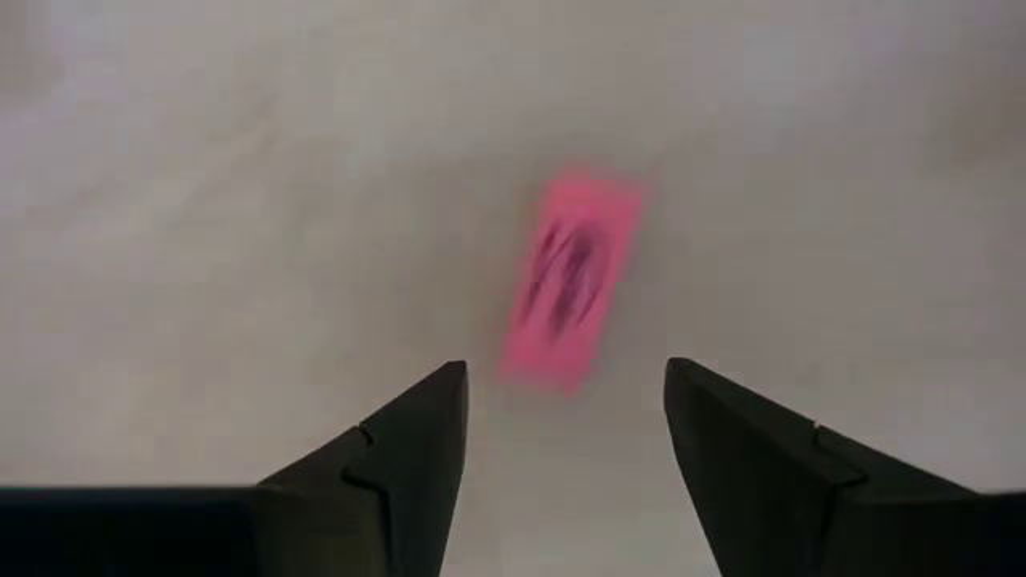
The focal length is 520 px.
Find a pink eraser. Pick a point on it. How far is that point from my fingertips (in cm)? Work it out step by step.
Where the fingertips would meet: at (564, 379), depth ≈ 10.9 cm
Pink eraser: at (569, 286), depth ≈ 12.6 cm
Forward = object depth - fingertip depth = 12.6 - 10.9 = 1.7 cm
Right of the fingertips ≈ 0.3 cm
Down from the fingertips ≈ -2.0 cm
Total distance = √(forward² + right² + down²) = √(1.7² + 0.3² + (-2.0)²) = 2.6 cm
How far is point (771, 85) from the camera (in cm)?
11.8
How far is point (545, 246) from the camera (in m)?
0.125
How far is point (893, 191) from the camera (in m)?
0.123
